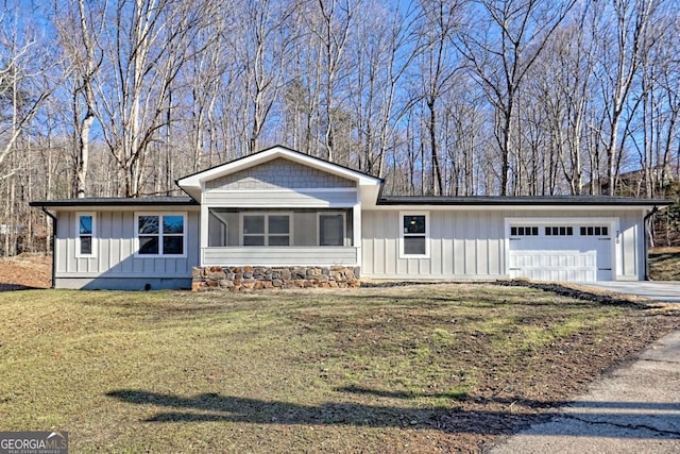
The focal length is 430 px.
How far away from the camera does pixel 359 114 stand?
25219mm

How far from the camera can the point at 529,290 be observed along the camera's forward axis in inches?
382

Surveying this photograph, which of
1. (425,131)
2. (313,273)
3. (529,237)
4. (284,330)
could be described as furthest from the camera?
(425,131)

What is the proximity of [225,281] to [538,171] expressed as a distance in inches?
1010

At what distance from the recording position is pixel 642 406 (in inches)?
132

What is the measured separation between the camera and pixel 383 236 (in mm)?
13266

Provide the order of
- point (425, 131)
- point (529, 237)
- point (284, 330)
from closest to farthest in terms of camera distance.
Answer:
point (284, 330) → point (529, 237) → point (425, 131)

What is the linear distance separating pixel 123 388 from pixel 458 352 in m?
3.45

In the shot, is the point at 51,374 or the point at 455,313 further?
the point at 455,313

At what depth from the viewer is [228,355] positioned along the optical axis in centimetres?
489

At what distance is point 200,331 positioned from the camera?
6.13 m

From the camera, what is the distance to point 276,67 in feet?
77.0

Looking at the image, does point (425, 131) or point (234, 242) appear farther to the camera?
point (425, 131)

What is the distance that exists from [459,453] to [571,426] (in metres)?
0.96

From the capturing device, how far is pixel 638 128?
23.8m

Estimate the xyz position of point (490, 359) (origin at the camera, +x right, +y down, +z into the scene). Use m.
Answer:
(1.61, 1.42, 4.59)

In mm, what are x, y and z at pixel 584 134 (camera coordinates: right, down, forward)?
(14575, -5501, 25469)

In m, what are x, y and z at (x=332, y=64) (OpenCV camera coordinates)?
(-0.43, -8.70, 22.89)

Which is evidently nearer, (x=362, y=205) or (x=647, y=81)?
(x=362, y=205)

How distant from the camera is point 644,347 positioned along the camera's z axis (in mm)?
4859

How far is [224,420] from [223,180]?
891cm

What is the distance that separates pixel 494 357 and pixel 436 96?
21.4 meters

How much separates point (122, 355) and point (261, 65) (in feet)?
67.6
